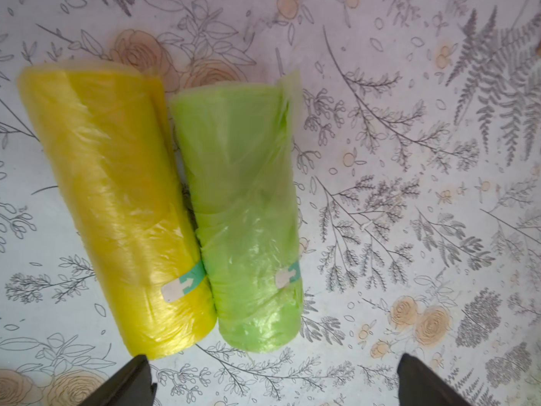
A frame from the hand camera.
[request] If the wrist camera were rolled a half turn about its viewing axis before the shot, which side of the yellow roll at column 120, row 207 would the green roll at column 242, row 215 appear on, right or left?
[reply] left
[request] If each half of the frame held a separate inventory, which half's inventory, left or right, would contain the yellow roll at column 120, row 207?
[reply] left
